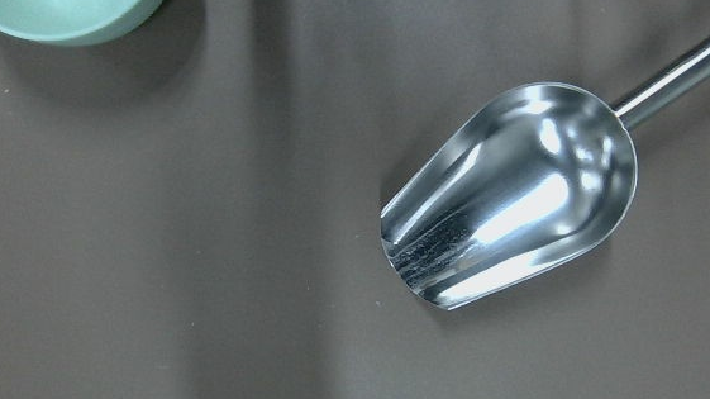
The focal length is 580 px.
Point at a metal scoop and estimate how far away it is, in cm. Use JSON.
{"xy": [529, 185], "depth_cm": 32.5}
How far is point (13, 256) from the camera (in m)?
0.361
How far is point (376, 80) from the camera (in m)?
0.354
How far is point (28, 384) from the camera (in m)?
0.359
